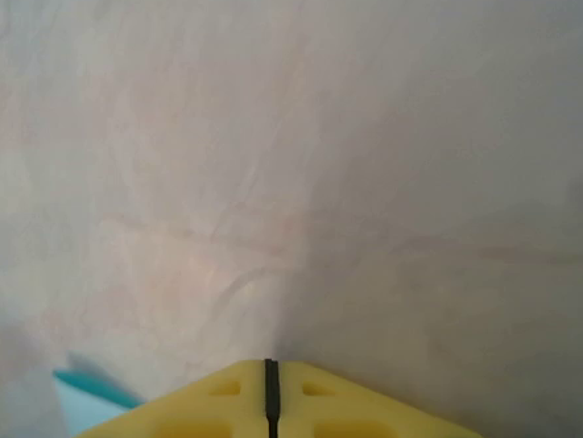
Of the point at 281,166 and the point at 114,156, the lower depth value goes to the point at 281,166.
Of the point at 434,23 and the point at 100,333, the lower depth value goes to the point at 434,23.
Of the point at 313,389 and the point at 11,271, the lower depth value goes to the point at 313,389.
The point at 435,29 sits 0.06 m from the camera.
